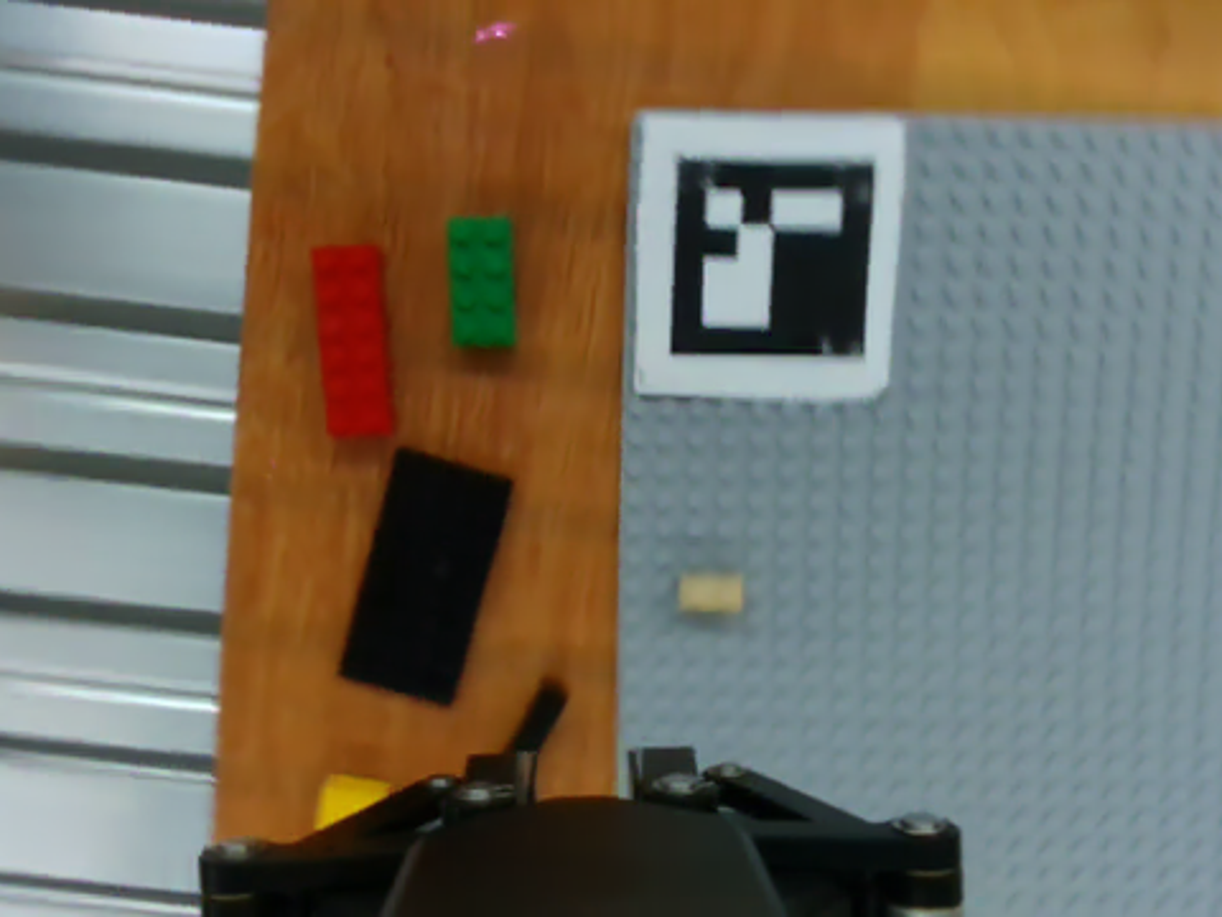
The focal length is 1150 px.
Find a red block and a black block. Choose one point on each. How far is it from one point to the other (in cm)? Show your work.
Red block: pixel (355, 357), depth ≈ 29.1 cm
Black block: pixel (444, 505), depth ≈ 30.1 cm
Gap in the image plane ≈ 4.3 cm
Depth gap = 30.1 − 29.1 = 1.0 cm
Straight-line distance = √(gap in the image plane² + depth gap²) = √(4.3² + 1.0²) = 4.4 cm
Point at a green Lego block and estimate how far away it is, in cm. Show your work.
Position in the image: (479, 233)
Edges: (480, 217), (484, 346)
Apparent size = √((484 − 480)² + (346 − 217)²) = 129 px
Real size ≈ 3.2 cm
Distance = focal length × real size ÷ apparent size = 1150 × 3.2 ÷ 129 = 28.5 cm
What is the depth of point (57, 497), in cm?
31.0
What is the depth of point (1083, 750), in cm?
30.9
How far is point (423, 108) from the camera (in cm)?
29.3
